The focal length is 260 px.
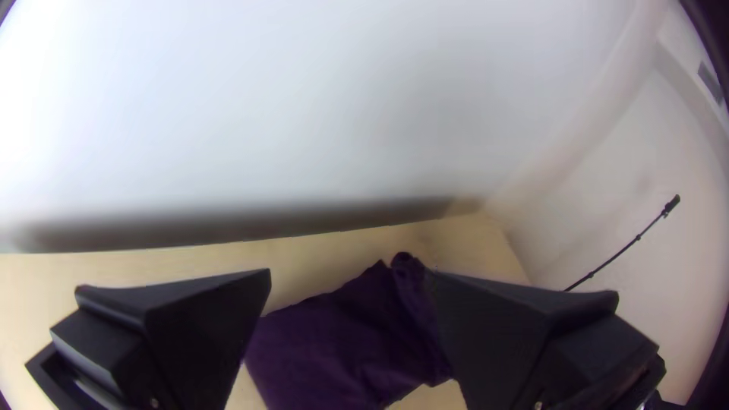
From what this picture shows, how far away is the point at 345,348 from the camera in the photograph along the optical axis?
0.28 m

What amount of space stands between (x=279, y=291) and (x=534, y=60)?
0.67m

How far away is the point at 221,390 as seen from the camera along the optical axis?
62 mm

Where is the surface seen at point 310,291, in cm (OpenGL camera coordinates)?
(-4.9, -11.3, -35.0)

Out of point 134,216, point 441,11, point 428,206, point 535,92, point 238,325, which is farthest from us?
point 428,206

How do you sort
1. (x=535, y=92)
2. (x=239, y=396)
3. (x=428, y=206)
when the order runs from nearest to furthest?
(x=239, y=396) → (x=535, y=92) → (x=428, y=206)

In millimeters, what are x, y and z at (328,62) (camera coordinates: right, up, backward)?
(-23, 190, -299)

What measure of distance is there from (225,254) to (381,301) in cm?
22.3

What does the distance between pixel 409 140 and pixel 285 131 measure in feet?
0.80

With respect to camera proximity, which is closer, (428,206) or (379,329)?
(379,329)

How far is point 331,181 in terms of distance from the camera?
19.91 inches

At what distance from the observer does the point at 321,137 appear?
0.41 meters

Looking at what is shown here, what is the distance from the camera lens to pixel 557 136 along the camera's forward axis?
736mm

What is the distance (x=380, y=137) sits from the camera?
1.480 ft

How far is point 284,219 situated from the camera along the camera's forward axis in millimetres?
554

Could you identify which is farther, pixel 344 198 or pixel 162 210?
pixel 344 198

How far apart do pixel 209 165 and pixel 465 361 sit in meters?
0.40

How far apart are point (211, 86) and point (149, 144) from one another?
12.6 cm

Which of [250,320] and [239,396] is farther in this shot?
[239,396]

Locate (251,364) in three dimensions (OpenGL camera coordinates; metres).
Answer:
(-0.106, -0.175, -0.245)

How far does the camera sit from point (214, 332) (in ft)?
0.21

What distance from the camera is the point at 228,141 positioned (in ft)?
1.12

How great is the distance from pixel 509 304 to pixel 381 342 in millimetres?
280
